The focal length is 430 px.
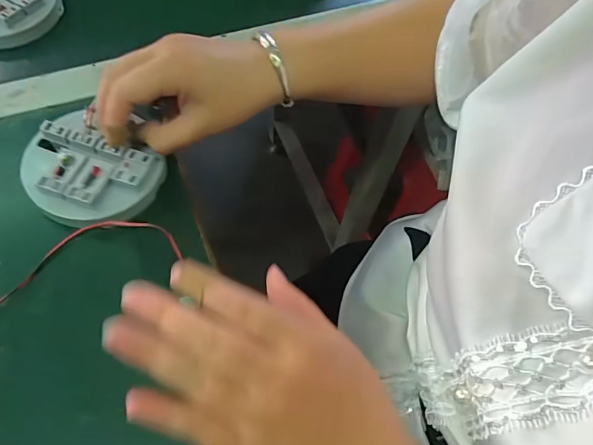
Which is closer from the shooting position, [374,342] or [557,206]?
[557,206]

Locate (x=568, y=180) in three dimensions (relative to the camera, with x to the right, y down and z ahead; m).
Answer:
(0.126, -0.019, 0.207)

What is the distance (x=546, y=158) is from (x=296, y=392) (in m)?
0.167

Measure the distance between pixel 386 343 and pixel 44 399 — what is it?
0.250 meters

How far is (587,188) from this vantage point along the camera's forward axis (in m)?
0.197

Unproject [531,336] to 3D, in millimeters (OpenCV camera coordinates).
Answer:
(114, 56, 213)

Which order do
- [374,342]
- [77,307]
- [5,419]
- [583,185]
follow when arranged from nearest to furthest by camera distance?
[583,185], [5,419], [77,307], [374,342]

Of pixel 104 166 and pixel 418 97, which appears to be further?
pixel 418 97

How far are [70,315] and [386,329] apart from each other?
0.240m

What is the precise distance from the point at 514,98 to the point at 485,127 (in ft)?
0.065

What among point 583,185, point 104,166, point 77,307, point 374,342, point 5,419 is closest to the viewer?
point 583,185

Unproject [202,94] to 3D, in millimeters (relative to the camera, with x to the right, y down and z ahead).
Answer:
(-68, -90, 305)

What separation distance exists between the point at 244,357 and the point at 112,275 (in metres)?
0.144

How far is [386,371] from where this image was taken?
342 mm

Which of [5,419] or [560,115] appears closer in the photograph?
[560,115]

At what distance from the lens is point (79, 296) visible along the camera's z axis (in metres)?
0.289

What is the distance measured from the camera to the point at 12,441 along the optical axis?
0.242 metres

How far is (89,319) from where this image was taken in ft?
0.934

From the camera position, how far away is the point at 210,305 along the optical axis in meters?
0.216

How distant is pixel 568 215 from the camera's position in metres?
0.199

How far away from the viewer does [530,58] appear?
23.0 cm

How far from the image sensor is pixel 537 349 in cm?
21.0

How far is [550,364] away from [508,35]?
7.85 inches
